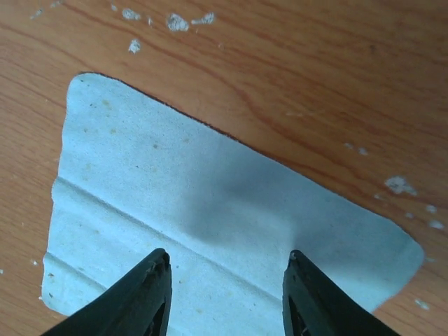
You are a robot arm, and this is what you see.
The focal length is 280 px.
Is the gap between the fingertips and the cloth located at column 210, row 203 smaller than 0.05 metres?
Yes
